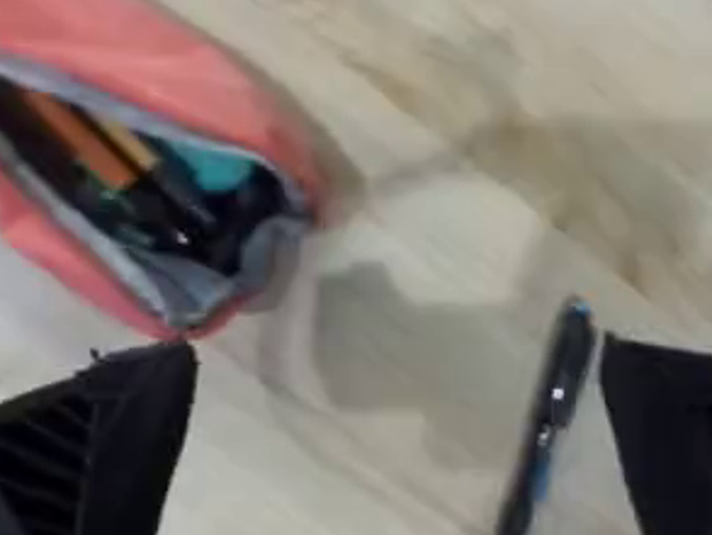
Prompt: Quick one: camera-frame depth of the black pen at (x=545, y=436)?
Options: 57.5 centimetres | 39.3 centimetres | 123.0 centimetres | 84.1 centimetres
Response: 39.3 centimetres

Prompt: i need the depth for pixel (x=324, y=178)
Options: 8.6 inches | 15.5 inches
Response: 15.5 inches

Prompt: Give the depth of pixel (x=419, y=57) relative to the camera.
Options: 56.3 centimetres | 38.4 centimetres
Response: 38.4 centimetres

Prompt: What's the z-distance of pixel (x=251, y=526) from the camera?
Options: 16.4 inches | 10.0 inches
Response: 16.4 inches

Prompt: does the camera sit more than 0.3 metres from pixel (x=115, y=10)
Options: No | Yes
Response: Yes

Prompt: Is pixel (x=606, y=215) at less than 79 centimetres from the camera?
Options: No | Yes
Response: Yes

